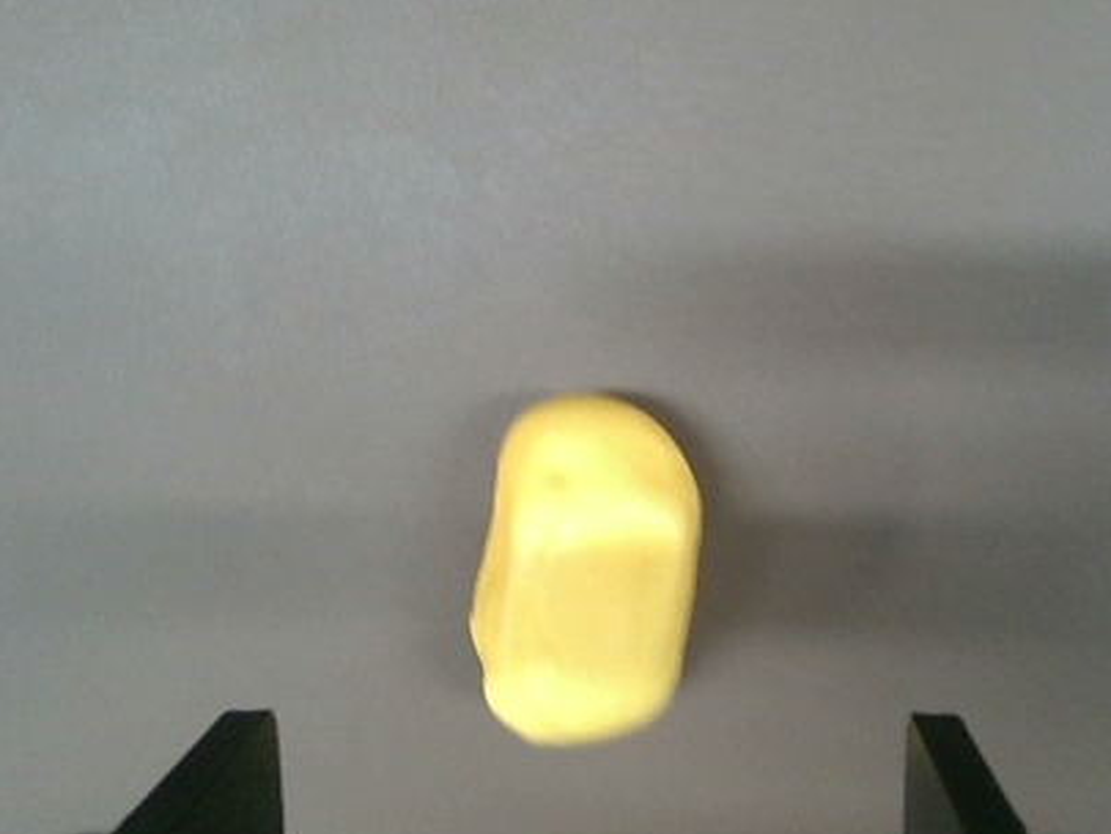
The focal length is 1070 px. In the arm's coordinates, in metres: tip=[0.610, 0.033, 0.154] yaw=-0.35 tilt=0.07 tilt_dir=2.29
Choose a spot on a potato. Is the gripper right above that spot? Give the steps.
Potato: pixel (585, 604)
Spot straight below the gripper: (645, 615)
Offset right in the picture ≈ -0.014 m
Offset up in the picture ≈ 0.003 m
Picture right, in the arm's axes = (cos(yaw), sin(yaw)) = (cos(-0.35), sin(-0.35)) = (0.939, -0.343)
Picture up, in the arm's axes = (-sin(yaw), cos(yaw)) = (0.343, 0.939)
Move = offset right · picture right + offset up · picture up = -0.014 · (0.939, -0.343) + 0.003 · (0.343, 0.939) = (-0.012, 0.008) m
New position = tip + move = (0.610, 0.033) + (-0.012, 0.008) = (0.598, 0.041) m
Length of the move = √((-0.012)² + 0.008²) = 0.014 m
Lined up (within 0.02 m)? 0.014 < 0.02, so yes
